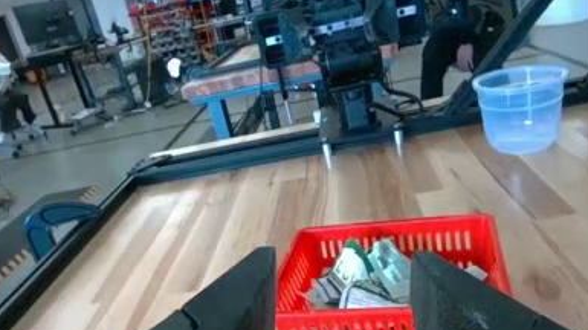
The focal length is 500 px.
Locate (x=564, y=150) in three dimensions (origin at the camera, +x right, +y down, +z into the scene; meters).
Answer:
(0.312, -0.017, 0.562)

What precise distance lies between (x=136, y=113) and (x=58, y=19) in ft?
3.051

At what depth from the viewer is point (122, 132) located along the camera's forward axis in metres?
3.876

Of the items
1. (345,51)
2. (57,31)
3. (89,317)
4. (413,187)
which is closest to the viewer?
(89,317)

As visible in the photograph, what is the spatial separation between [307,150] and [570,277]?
1.487 feet

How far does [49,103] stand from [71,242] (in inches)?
151.65

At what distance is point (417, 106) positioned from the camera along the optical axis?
0.766m

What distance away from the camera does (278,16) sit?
0.558m

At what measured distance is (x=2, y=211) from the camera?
3104mm

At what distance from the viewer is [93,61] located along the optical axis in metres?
4.085

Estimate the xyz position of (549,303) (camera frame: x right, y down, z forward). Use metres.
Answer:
(0.179, 0.097, 0.337)

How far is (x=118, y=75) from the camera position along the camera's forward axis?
4.029m

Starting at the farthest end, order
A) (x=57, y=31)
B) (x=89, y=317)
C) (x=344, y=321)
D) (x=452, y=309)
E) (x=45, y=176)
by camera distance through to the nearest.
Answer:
(x=57, y=31) → (x=45, y=176) → (x=89, y=317) → (x=344, y=321) → (x=452, y=309)

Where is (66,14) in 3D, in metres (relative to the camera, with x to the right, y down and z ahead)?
(-1.781, -1.175, 3.964)

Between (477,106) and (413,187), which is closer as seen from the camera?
(413,187)

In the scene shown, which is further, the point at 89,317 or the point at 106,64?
the point at 106,64

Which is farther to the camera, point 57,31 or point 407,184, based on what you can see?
point 57,31

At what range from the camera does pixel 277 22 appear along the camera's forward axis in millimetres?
564

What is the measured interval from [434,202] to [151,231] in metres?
0.339

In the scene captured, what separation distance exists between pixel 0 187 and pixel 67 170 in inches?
18.09

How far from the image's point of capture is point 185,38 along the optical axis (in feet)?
13.174

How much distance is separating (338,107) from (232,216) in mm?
256

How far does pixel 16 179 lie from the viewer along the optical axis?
3275mm
